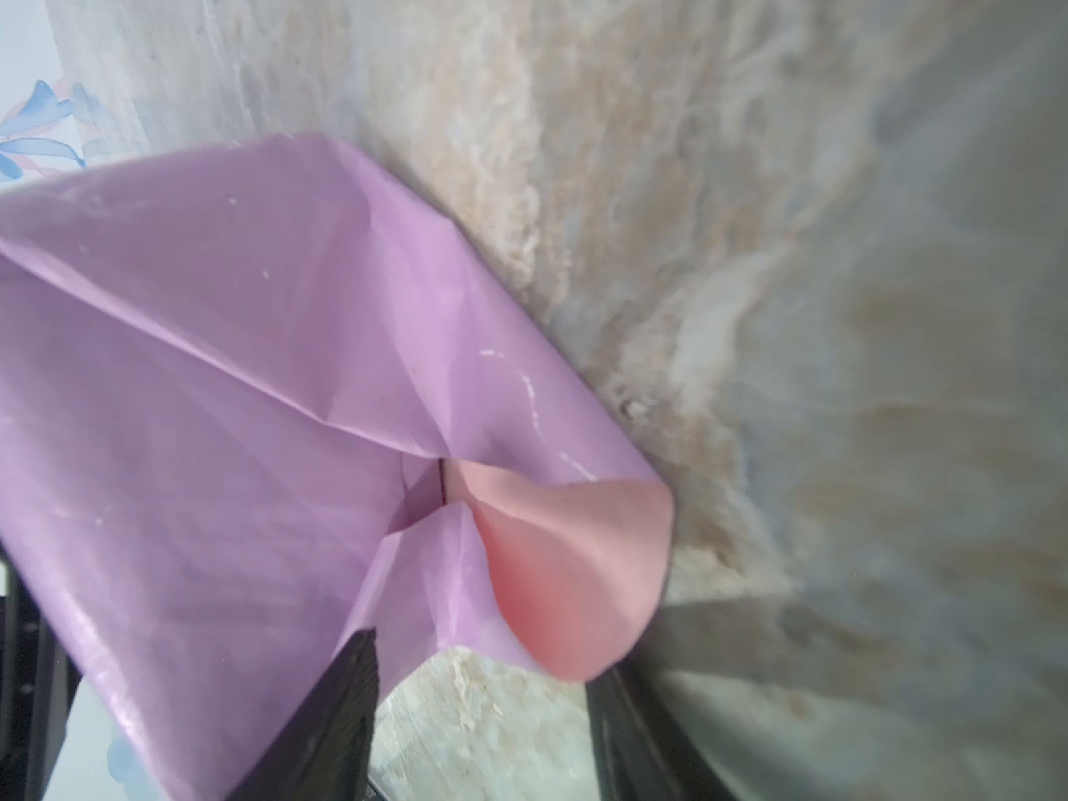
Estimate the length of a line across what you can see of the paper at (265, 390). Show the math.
Physical span ≈ 12.0 cm
Edges: (138, 162), (417, 664)
Apparent span = √((417 - 138)² + (664 - 162)²) = 574 px
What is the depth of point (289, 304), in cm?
8.7
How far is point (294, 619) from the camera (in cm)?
10.2
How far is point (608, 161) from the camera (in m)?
0.062
